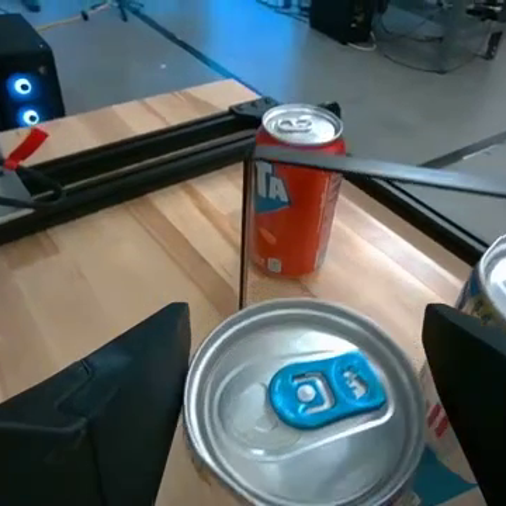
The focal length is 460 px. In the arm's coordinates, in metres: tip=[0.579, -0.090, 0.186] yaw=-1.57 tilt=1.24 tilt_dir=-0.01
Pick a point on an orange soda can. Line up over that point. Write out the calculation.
Orange soda can: at (293, 190)
Where the gripper would land: (313, 371)
Gap right in the picture ~ 0.002 m
Gap up in the picture ~ 0.189 m
Picture right, in the arm's axes = (cos(yaw), sin(yaw)) = (cos(-1.57), sin(-1.57)) = (0.001, -1.000)
Picture up, in the arm's axes = (-sin(yaw), cos(yaw)) = (1.000, 0.001)
Move = gap right * picture right + gap up * picture up = 0.002 * (0.001, -1.000) + 0.189 * (1.000, 0.001) = (0.189, -0.002) m
Goal = tip + move = (0.579, -0.090) + (0.189, -0.002) = (0.768, -0.092) m
Length of the move = sqrt(0.189**2 + (-0.002)**2) = 0.189 m
Lined up to begin with (within 0.02 m)? 0.189 >= 0.02, so no
